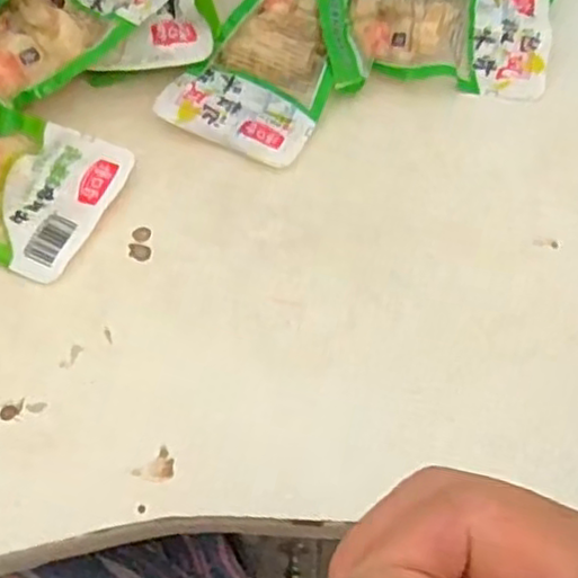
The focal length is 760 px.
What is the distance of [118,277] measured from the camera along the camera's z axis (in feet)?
1.191

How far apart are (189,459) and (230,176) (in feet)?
0.482

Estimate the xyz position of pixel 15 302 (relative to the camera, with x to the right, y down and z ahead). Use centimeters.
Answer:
(-12.8, 0.6, 35.6)

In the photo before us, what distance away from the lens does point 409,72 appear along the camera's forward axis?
0.409 metres

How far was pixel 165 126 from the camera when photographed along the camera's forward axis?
0.397m

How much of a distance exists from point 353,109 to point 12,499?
0.253 meters

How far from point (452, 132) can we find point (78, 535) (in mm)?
268

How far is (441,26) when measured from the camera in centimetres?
40.6

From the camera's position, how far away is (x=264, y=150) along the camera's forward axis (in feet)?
1.289

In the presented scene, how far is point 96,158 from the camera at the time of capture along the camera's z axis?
0.386 m

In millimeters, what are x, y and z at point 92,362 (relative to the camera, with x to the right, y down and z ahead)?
(-88, 33, 343)

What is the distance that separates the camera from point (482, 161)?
0.390m

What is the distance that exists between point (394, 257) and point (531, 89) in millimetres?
135

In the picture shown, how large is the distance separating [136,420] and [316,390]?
7.8 cm

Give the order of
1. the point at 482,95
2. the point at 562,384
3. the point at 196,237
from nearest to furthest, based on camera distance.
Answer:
the point at 562,384 → the point at 196,237 → the point at 482,95

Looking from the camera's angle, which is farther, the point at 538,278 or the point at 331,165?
the point at 331,165

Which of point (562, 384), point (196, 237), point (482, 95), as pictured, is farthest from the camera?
point (482, 95)

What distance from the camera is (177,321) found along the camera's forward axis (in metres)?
0.351

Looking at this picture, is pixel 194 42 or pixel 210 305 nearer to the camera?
pixel 210 305

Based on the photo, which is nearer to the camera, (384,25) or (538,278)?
(538,278)

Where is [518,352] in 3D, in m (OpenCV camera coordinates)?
(0.103, 0.028, 0.335)

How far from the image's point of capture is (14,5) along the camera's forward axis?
0.394m

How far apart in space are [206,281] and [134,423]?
0.075 metres
